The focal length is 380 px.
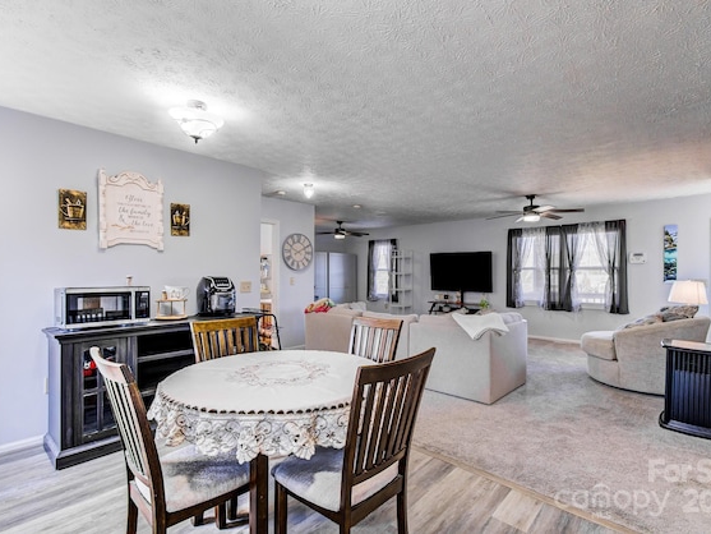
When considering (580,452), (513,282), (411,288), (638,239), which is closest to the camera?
(580,452)

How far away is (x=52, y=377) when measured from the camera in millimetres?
2775

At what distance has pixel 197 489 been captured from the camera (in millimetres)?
1515

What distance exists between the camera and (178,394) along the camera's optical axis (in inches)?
65.9

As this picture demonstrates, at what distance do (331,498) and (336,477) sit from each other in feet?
0.29

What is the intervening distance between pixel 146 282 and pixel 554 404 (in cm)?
395

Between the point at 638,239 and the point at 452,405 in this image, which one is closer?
the point at 452,405

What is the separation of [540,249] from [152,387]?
654cm

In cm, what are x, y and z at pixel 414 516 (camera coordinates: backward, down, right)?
(-202, 134, 32)

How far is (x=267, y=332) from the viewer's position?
5.24 metres

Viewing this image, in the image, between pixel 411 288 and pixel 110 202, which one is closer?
pixel 110 202

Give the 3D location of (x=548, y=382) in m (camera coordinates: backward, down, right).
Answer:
(-4.30, 1.34, 2.24)

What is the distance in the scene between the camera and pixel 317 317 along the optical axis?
5.31 metres

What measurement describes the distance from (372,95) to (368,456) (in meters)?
2.07

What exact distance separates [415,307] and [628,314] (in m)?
4.25

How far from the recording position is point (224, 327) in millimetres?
2631

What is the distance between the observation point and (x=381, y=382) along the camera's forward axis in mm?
1372

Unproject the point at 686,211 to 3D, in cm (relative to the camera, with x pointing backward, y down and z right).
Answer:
(-549, -83, 497)

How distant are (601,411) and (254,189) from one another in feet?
13.5

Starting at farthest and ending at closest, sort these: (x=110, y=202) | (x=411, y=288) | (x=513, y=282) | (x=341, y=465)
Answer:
(x=411, y=288)
(x=513, y=282)
(x=110, y=202)
(x=341, y=465)

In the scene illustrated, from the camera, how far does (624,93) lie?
7.58 feet

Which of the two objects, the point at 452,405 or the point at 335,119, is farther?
the point at 452,405

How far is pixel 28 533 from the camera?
1958 mm
